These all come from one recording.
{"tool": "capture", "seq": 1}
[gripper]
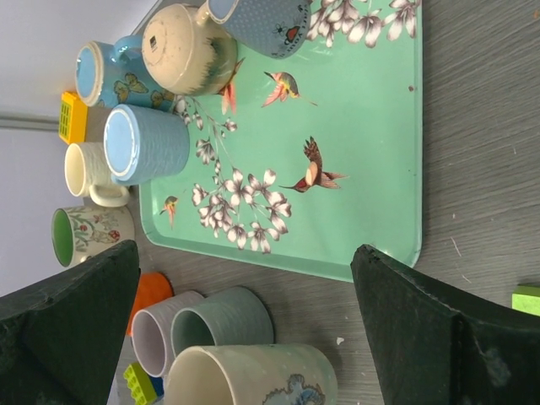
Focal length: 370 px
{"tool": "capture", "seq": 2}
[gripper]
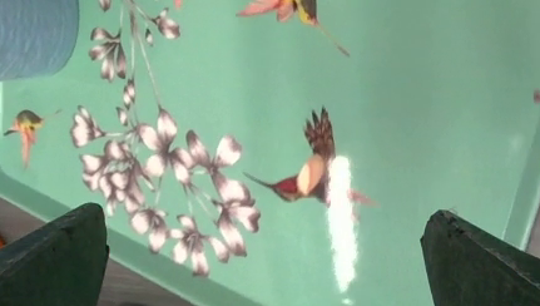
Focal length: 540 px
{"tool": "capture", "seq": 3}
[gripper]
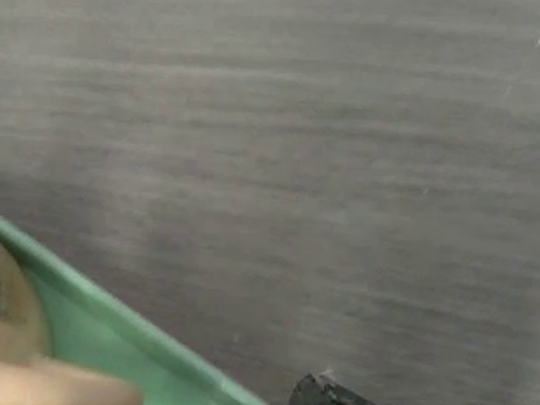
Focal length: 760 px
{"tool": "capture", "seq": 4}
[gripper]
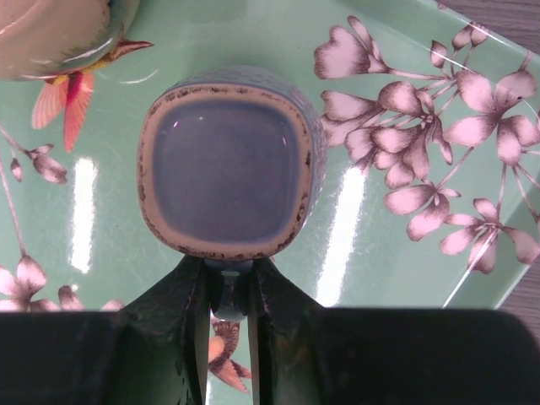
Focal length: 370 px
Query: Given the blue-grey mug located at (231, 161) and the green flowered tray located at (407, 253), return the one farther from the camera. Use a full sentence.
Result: Comparing the blue-grey mug located at (231, 161) with the green flowered tray located at (407, 253), the object at greater depth is the green flowered tray.
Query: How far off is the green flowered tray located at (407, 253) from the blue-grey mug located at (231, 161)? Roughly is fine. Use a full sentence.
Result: Taking depth into account, the blue-grey mug located at (231, 161) and the green flowered tray located at (407, 253) are 6 inches apart.
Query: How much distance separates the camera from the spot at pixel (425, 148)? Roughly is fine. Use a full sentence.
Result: The estimated depth of the spot at pixel (425, 148) from the camera is 7 inches.
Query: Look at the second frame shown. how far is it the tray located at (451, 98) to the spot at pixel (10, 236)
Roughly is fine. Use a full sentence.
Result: The spot at pixel (10, 236) lies at a distance from the tray located at (451, 98) of about 16 inches.
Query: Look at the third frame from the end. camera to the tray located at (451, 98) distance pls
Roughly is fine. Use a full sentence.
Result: In camera coordinates, the tray located at (451, 98) has a depth of 10 inches.
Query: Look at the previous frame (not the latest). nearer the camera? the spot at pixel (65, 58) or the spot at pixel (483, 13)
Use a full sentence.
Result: Depth-wise, of the spot at pixel (65, 58) and the spot at pixel (483, 13), the nearer is the spot at pixel (483, 13).
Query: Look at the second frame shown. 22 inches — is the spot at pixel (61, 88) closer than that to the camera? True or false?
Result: True
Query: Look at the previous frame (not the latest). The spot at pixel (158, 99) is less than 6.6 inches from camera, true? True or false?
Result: False
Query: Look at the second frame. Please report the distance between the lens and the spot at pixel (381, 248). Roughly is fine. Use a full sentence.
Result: Looking through the camera, the spot at pixel (381, 248) is about 11 inches away.
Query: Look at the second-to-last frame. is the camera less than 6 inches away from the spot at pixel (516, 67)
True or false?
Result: False
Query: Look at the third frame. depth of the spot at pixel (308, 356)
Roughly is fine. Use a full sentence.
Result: Looking through the camera, the spot at pixel (308, 356) is about 8 inches away.
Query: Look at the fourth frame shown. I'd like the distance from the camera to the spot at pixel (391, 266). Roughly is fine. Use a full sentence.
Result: The estimated depth of the spot at pixel (391, 266) from the camera is 8 inches.
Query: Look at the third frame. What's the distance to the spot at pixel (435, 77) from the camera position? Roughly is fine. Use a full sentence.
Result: The z-distance from the camera to the spot at pixel (435, 77) is 9 inches.
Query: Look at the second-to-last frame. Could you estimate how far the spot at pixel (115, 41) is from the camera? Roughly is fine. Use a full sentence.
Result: The spot at pixel (115, 41) appears at a camera distance of 10 inches.
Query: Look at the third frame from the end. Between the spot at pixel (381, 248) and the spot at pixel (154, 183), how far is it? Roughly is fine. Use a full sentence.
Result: As the crow flies, the spot at pixel (154, 183) to the spot at pixel (381, 248) is 7 inches.
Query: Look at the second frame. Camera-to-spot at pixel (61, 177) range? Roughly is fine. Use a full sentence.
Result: From where the picture was taken, the spot at pixel (61, 177) is about 17 inches away.
